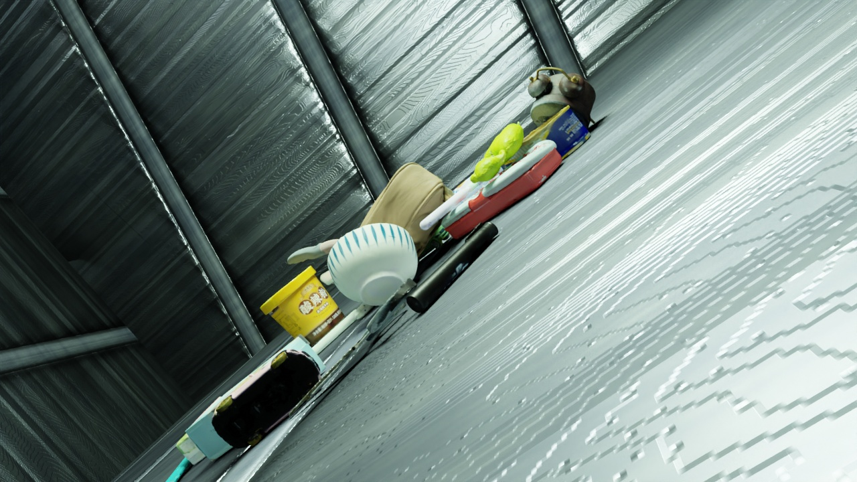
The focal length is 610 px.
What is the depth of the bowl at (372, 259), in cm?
78.7
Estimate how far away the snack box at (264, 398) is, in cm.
70.9
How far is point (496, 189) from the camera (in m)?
0.78
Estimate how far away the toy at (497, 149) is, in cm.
78.2
